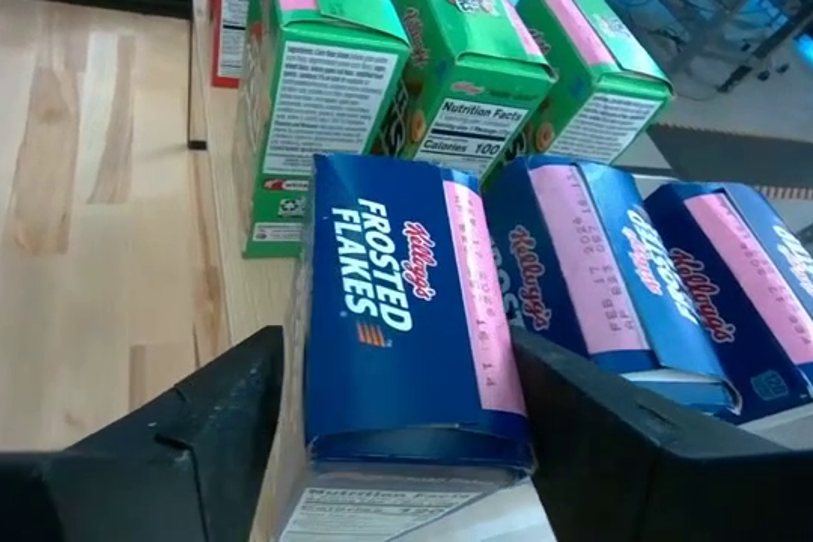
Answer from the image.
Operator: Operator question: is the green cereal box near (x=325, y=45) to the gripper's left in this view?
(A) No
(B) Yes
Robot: (B)
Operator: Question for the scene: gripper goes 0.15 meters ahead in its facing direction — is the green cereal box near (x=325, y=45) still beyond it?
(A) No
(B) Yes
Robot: (A)
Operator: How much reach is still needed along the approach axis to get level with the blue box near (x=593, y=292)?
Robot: 0.008 meters
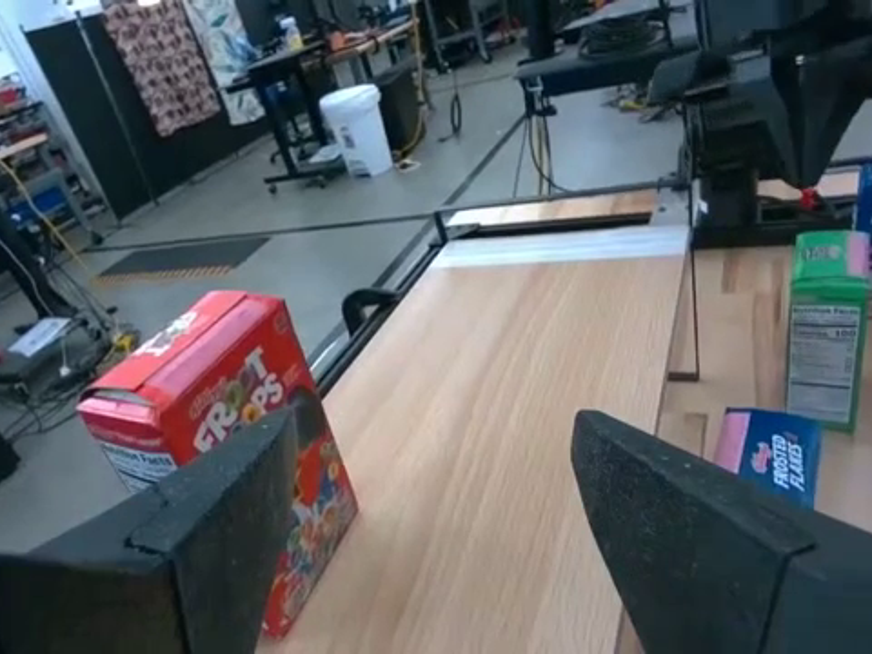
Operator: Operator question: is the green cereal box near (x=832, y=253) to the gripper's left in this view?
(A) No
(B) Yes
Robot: (A)
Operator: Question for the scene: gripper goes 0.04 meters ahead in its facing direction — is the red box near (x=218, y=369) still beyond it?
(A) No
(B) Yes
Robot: (B)
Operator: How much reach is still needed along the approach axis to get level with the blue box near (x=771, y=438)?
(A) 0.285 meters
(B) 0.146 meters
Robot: (B)
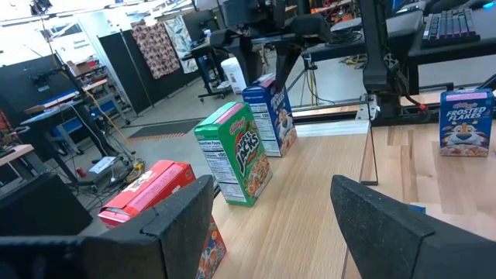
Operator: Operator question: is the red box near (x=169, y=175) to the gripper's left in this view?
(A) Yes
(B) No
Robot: (A)
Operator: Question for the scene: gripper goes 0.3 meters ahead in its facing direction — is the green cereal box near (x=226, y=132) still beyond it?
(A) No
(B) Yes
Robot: (A)
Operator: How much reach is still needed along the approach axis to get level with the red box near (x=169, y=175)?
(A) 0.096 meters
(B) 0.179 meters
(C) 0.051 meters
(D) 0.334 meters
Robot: (A)
